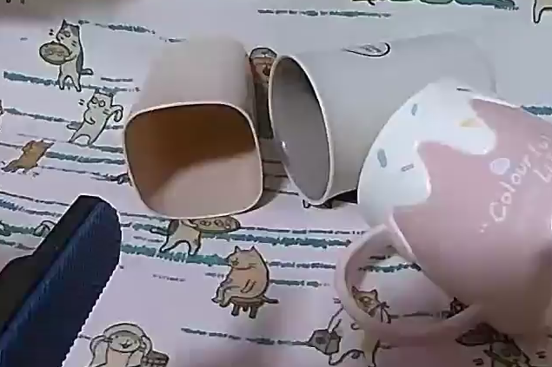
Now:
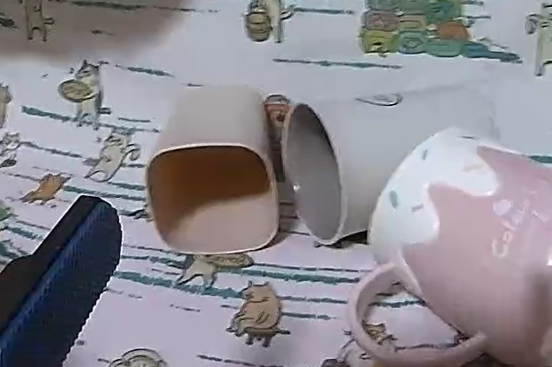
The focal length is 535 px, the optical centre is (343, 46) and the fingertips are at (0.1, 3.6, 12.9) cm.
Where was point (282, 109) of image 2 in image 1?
[266, 62]
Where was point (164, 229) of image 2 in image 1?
[146, 193]
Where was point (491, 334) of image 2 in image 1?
[489, 303]
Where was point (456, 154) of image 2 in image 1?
[450, 108]
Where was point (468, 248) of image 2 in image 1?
[464, 210]
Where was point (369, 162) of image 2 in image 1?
[357, 117]
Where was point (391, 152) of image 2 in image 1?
[381, 106]
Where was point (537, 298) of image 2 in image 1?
[539, 264]
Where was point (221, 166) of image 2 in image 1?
[203, 124]
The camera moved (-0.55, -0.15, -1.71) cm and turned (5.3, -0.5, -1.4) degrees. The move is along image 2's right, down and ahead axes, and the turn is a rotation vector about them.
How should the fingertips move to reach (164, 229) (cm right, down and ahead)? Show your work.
In image 1: (146, 193)
Lens distortion: significant, but it mostly cancels in the depth
Without the rotation = (146, 193) rotated by (-5.3, 0.5, 1.4) degrees = (141, 242)
Parallax in x = 141 - 164 = -23 px
Pixels from centre = 141 - 343 = -202 px
Depth = (focal length * move right - pixels from centre * move ahead) / parallax = (535 * (-0.55) - (-202) * (-1.71)) / (-23) = (-294.25 - 345.42) / (-23) = -639.67 / (-23) = 27.8 cm
Right of the camera ≈ -10.1 cm
Down from the camera ≈ 10.4 cm
From the fingertips = (right, down, depth) - fingertips = (-10.1, 10.4, 27.8) - (0.1, 3.6, 12.9) = (-10.2, 6.8, 14.9) cm
Is that point where the fingertips would close? no
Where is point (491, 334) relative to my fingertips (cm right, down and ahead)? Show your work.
In image 1: (489, 303)
Lens distortion: too large to triangulate
Depth by eye ≈ 18.0 cm
Right of the camera ≈ 5.8 cm
Down from the camera ≈ 11.2 cm
From the fingertips = (right, down, depth) - fingertips = (5.8, 11.2, 18.0) - (0.1, 3.6, 12.9) = (5.7, 7.6, 5.1) cm
Is that point where the fingertips would close? no
